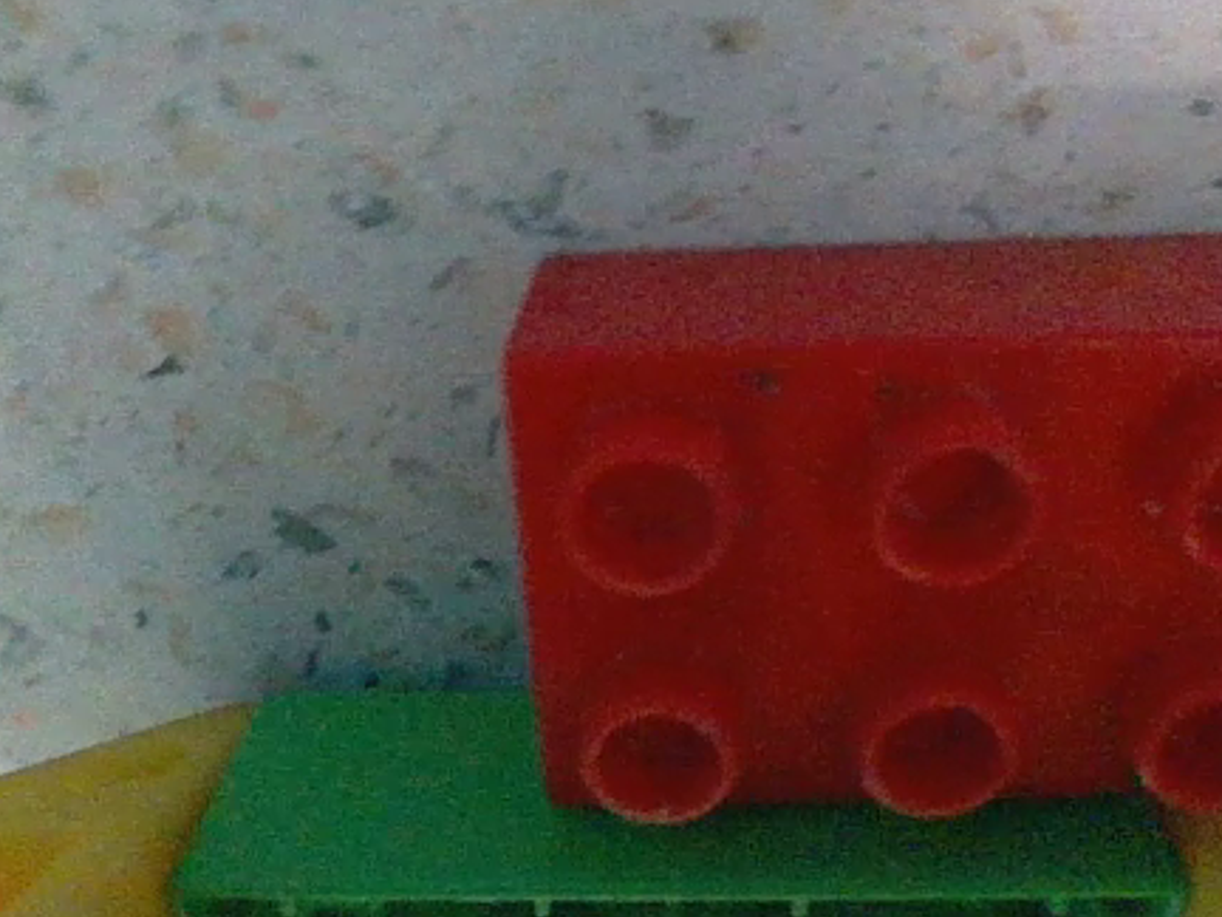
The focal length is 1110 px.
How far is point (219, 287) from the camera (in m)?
0.08
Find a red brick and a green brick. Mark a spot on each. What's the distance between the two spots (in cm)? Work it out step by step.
Red brick: at (1028, 510), depth ≈ 5.9 cm
Green brick: at (688, 907), depth ≈ 7.1 cm
Offset in the image plane ≈ 3.3 cm
Depth offset = 7.1 - 5.9 = 1.2 cm
Straight-line distance = √(offset in the image plane² + depth offset²) = √(3.3² + 1.2²) = 3.5 cm
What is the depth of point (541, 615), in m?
0.07
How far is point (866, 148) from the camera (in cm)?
7.3
